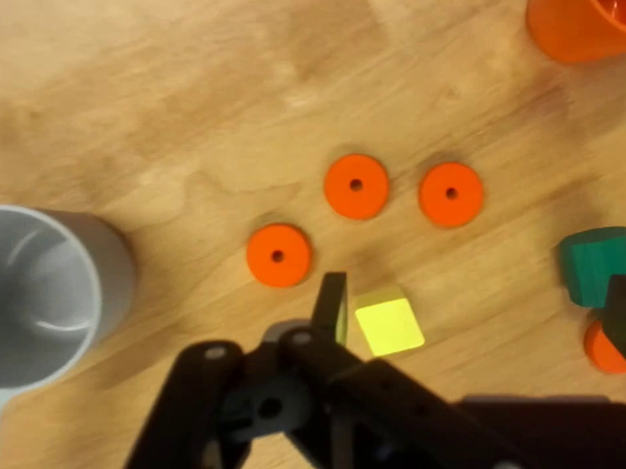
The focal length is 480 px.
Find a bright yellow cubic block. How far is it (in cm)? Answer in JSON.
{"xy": [390, 327], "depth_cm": 26.0}
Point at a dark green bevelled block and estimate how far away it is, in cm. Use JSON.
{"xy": [598, 252], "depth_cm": 26.3}
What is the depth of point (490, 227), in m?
0.295
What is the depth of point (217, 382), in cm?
9.8
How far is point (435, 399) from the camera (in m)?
0.088
